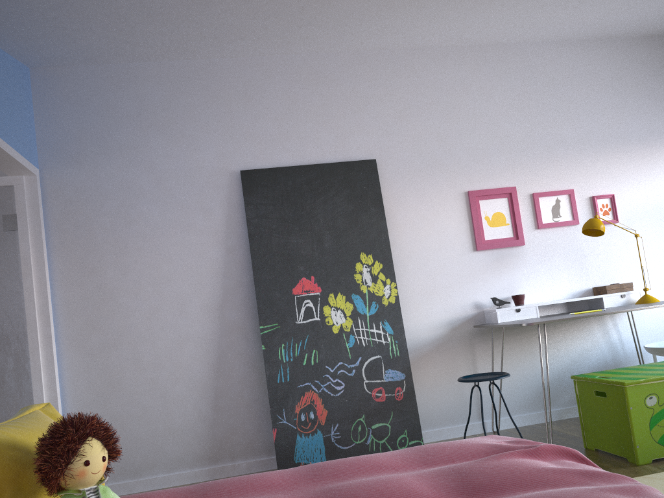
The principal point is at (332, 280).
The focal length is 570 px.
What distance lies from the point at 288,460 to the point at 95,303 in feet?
5.23

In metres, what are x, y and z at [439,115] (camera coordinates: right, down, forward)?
(0.79, -1.21, 4.21)

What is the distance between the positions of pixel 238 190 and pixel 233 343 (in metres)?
1.05

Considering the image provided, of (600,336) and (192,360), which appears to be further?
(600,336)

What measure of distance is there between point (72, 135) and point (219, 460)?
2.35 meters

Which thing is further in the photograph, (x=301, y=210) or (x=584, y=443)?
(x=301, y=210)

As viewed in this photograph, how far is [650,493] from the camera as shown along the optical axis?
50.5 inches

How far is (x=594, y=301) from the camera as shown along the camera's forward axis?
415cm

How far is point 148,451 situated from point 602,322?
3332 mm

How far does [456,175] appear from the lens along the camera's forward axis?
13.7 feet

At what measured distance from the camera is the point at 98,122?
3.83 metres

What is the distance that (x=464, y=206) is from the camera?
4176mm

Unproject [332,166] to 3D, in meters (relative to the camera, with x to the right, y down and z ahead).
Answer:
(0.00, -0.79, 4.01)

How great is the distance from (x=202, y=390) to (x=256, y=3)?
2.34m

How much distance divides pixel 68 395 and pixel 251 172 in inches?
73.7

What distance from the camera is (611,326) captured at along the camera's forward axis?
168 inches

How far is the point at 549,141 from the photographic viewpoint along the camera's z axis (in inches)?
171

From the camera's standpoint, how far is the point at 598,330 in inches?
167

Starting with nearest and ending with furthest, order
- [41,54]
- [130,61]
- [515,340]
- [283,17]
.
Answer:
[283,17]
[41,54]
[130,61]
[515,340]

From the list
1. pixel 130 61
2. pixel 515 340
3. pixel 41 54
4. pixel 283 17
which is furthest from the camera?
pixel 515 340

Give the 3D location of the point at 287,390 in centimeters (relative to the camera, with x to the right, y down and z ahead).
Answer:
(-28, 70, 368)

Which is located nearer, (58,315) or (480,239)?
(58,315)

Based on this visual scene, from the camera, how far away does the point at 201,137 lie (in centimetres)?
392
